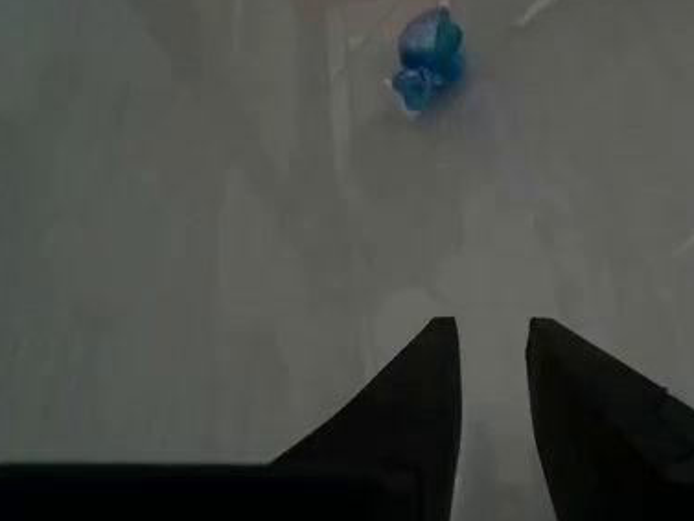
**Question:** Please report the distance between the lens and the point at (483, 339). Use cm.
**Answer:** 13.8 cm

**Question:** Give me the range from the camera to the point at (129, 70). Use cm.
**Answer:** 22.0 cm

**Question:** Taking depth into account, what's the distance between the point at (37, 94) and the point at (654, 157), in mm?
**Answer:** 206 mm

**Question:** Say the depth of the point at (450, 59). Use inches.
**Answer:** 6.8 in

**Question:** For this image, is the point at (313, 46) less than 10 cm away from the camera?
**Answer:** nope

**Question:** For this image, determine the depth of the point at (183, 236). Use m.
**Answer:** 0.178 m

